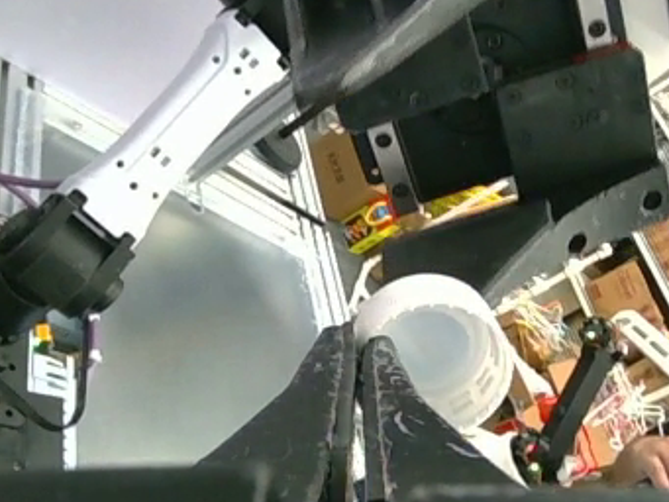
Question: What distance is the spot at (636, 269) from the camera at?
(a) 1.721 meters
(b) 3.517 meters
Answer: b

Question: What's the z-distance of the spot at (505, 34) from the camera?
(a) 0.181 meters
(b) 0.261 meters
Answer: b

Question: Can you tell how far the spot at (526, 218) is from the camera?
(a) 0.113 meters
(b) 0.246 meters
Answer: b

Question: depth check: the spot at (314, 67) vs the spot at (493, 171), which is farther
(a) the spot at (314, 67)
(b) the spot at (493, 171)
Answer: b

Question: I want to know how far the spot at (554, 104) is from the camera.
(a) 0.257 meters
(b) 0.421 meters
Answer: a

